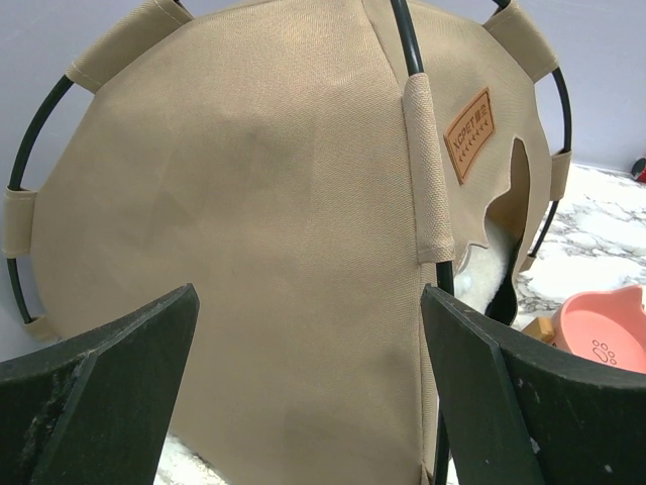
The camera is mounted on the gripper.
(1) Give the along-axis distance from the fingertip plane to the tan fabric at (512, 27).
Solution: That'd be 7.3in.
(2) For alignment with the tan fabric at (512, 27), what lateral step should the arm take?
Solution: It's 4.9in right.
